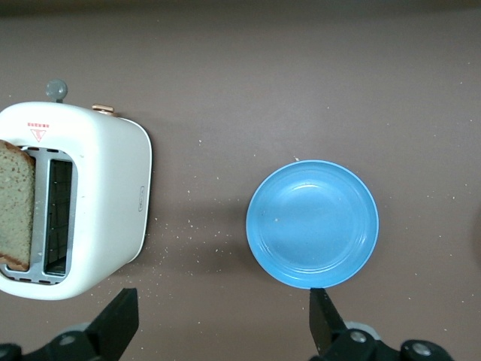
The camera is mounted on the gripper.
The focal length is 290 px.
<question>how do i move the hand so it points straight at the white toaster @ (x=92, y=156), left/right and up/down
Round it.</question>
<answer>left 15 centimetres / up 8 centimetres</answer>
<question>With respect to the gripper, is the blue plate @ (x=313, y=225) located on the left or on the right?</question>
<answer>right</answer>
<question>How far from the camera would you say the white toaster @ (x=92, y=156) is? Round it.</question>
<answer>31 centimetres</answer>
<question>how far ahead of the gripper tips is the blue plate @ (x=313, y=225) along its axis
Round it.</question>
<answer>29 centimetres</answer>
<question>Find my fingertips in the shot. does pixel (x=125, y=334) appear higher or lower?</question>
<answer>lower</answer>
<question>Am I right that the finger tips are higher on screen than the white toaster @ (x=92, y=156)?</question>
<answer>no</answer>
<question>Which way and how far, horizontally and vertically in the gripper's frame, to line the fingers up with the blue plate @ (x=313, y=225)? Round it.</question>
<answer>right 12 centimetres / down 3 centimetres</answer>
